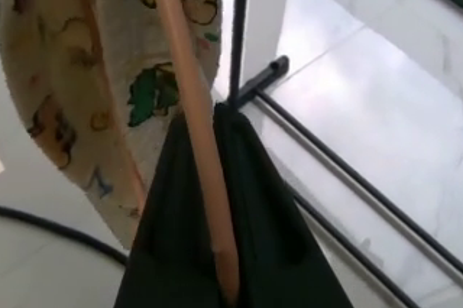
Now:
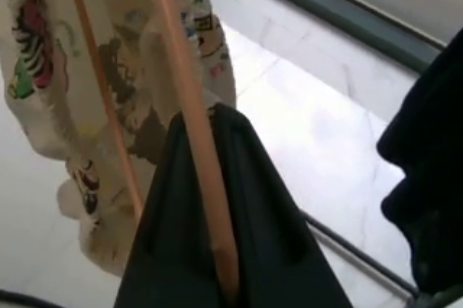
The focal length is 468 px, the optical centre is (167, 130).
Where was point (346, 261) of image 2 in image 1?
[416, 248]
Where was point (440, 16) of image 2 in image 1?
out of view
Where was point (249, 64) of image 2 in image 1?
[335, 24]
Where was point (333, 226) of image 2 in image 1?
[407, 210]
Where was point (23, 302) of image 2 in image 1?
[77, 238]
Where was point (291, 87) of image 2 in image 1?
[378, 53]
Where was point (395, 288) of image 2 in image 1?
out of view
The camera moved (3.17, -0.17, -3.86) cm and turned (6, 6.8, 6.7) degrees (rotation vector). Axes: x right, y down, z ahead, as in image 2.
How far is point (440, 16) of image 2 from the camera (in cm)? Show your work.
In image 1: out of view, so can't triangulate
Depth by eye: about 125.9 cm
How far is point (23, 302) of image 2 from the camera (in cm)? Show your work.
In image 1: (77, 238)
Lens distortion: small
Corrected for the turn = (77, 238) rotated by (-6, -6.8, -6.7) degrees = (31, 309)
Shift in x = 31 - 23 = 8 px, too small to triangulate
Depth by eye: about 107.3 cm
